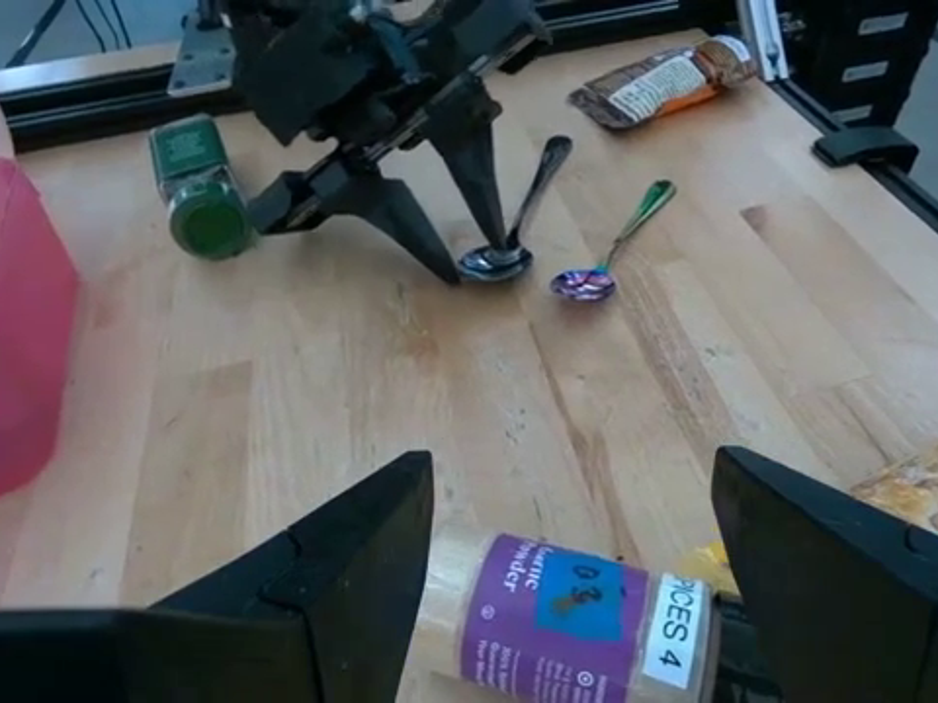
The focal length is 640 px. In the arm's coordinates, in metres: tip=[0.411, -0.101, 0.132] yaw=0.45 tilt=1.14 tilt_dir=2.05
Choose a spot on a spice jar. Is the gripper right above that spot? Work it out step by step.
Spice jar: at (579, 616)
Going straight down, the gripper lands at: (571, 660)
Gap right in the picture ≈ 0.003 m
Gap up in the picture ≈ 0.009 m
Picture right, in the arm's axes = (cos(yaw), sin(yaw)) = (cos(0.45), sin(0.45)) = (0.900, 0.435)
Picture up, in the arm's axes = (-sin(yaw), cos(yaw)) = (-0.435, 0.900)
Move = gap right * picture right + gap up * picture up = 0.003 * (0.900, 0.435) + 0.009 * (-0.435, 0.900) = (-0.001, 0.009) m
New position = tip + move = (0.411, -0.101) + (-0.001, 0.009) = (0.410, -0.092) m
Length of the move = sqrt((-0.001)^2 + 0.009^2) = 0.009 m
Lined up (within 0.02 m)? 0.009 < 0.02, so yes
